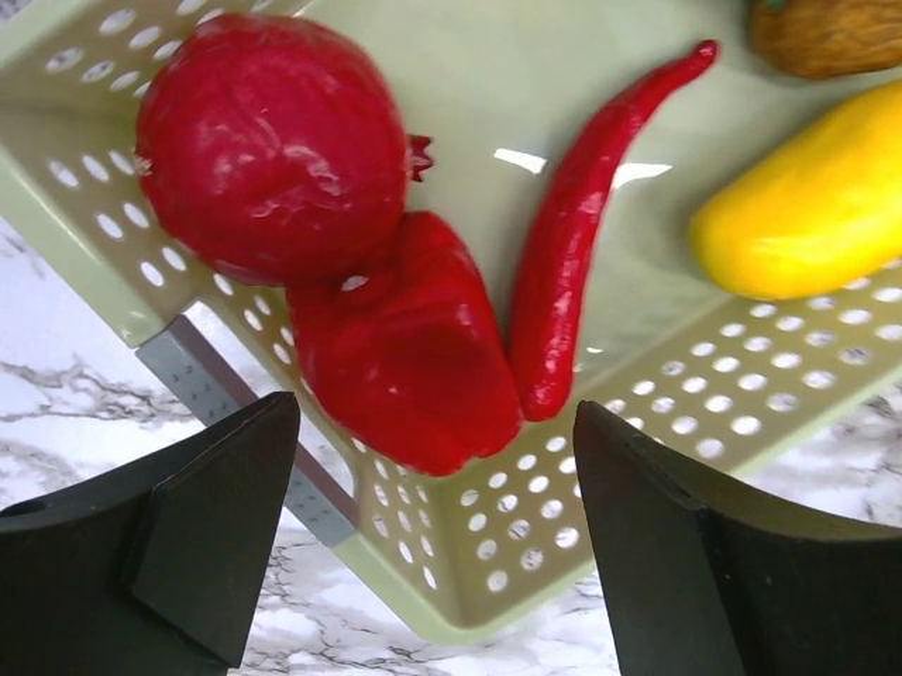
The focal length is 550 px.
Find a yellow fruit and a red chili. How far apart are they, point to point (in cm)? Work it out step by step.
Yellow fruit: at (809, 221), depth ≈ 18.8 cm
Red chili: at (555, 264), depth ≈ 20.3 cm
Difference in the image plane ≈ 8.6 cm
Depth difference = 20.3 - 18.8 = 1.5 cm
Distance = √(difference in the image plane² + depth difference²) = √(8.6² + 1.5²) = 8.7 cm
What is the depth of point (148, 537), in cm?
7.9
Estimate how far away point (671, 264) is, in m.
0.239
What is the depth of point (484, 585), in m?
0.198
